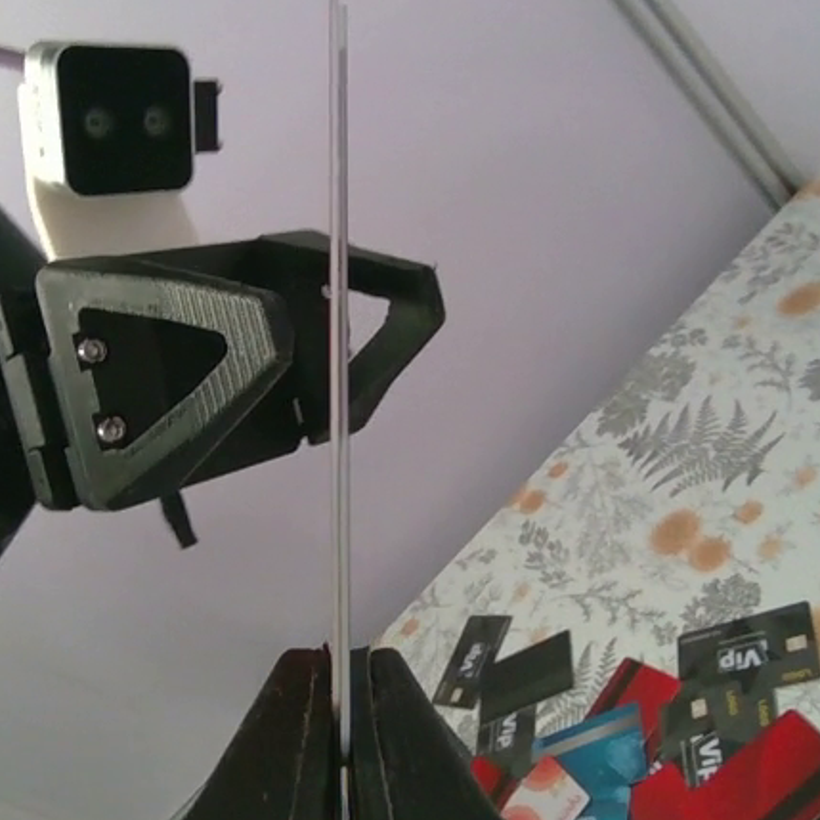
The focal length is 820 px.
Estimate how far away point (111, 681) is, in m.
0.797
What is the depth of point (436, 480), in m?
0.820
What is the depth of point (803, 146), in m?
0.774
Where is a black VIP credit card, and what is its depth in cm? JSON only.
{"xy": [757, 648], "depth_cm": 48.9}
